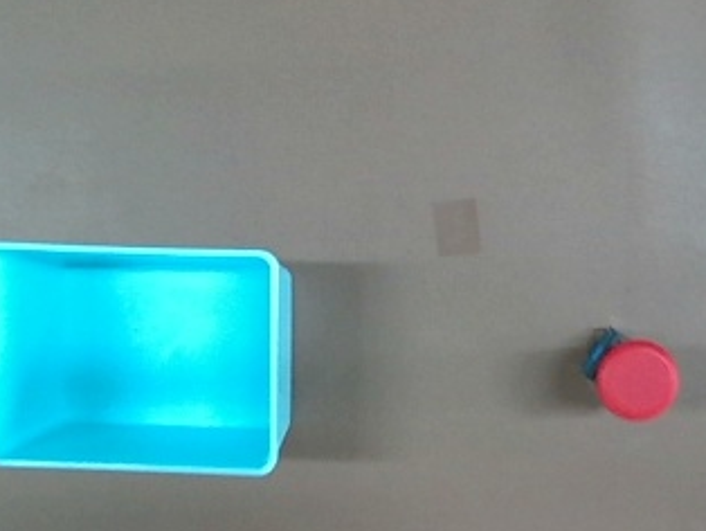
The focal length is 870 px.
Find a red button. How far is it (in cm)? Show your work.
Position in the image: (639, 381)
Endpoints: (596, 380), (680, 380)
Apparent size = 680 - 596 = 84 px
Physical size: about 3.9 cm
Depth = focal length * physical size / apparent size = 870 * 3.9 / 84 = 40.4 cm
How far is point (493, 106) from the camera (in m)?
0.47
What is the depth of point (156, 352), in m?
0.48
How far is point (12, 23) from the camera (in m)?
0.46
